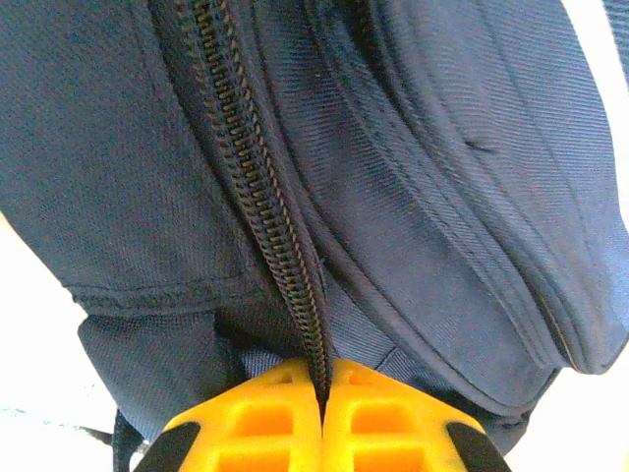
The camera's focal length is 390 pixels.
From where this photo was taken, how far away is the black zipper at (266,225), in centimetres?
7.8 centimetres
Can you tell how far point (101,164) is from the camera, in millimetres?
78 millimetres
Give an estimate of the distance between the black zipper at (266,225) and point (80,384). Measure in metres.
0.086 metres
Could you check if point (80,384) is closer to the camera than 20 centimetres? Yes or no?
yes
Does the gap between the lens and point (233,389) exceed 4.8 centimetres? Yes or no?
yes
